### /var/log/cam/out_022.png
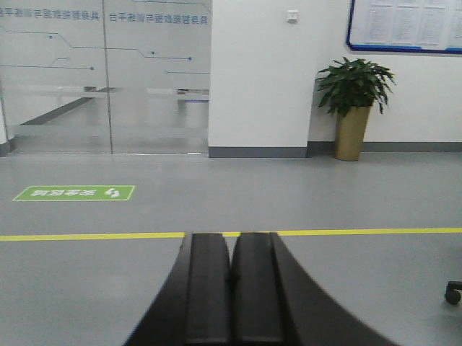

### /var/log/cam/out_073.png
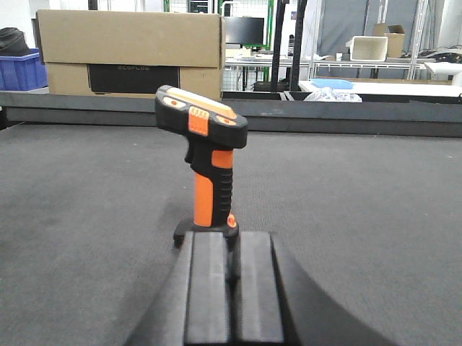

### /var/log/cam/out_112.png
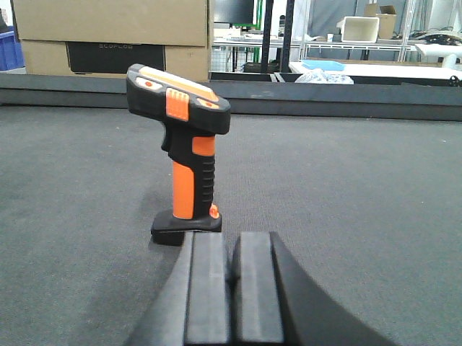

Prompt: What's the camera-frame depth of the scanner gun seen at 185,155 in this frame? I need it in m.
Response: 0.36 m.

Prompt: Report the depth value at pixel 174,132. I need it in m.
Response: 0.35 m.

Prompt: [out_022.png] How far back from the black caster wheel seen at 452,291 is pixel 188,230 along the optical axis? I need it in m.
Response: 0.43 m.

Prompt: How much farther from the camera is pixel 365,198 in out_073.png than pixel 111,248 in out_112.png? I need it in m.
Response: 0.20 m.

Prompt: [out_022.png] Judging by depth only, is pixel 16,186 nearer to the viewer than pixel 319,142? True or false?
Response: True.

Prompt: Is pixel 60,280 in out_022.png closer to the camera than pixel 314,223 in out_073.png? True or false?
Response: False.

